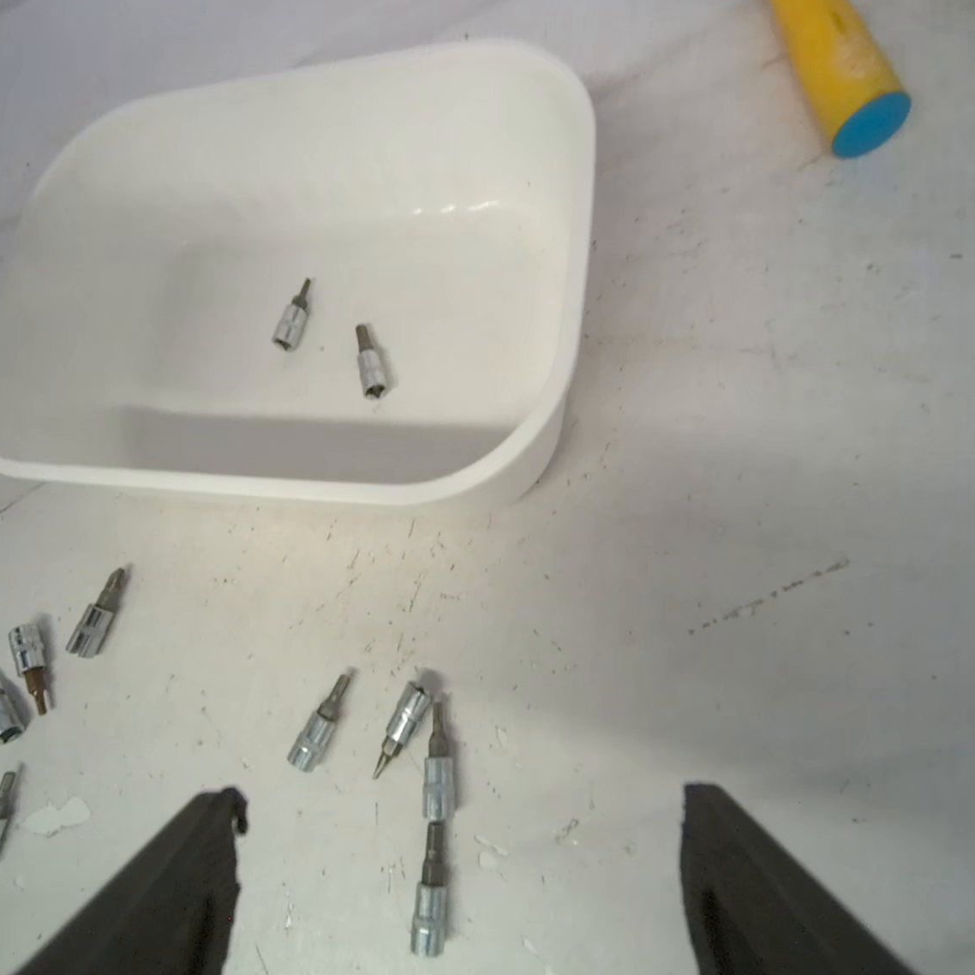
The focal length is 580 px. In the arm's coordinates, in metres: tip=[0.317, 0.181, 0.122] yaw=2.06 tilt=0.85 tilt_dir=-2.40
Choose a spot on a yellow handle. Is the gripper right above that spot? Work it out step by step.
Yellow handle: pixel (852, 86)
Where the gripper would land: (544, 770)
Gap right in the picture ≈ 0.125 m
Gap up in the picture ≈ 0.216 m
Picture right, in the arm's axes = (cos(yaw), sin(yaw)) = (cos(2.06), sin(2.06)) = (-0.470, 0.883)
Picture up, in the arm's axes = (-sin(yaw), cos(yaw)) = (-0.883, -0.470)
Move = gap right * picture right + gap up * picture up = 0.125 * (-0.470, 0.883) + 0.216 * (-0.883, -0.470) = (-0.249, 0.009) m
Target = tip + move = (0.317, 0.181) + (-0.249, 0.009) = (0.068, 0.190) m
Length of the move = sqrt((-0.249)^2 + 0.009^2) = 0.249 m
Lined up (within 0.02 m)? 0.249 >= 0.02, so no
